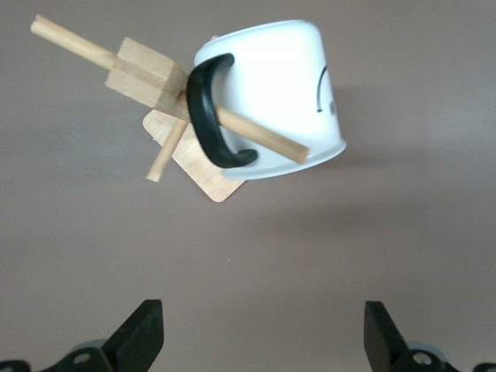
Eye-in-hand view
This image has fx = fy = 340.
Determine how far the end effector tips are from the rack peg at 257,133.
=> 9.3cm
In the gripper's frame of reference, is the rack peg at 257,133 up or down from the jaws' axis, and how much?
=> up 9.0cm
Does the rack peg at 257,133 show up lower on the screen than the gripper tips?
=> no
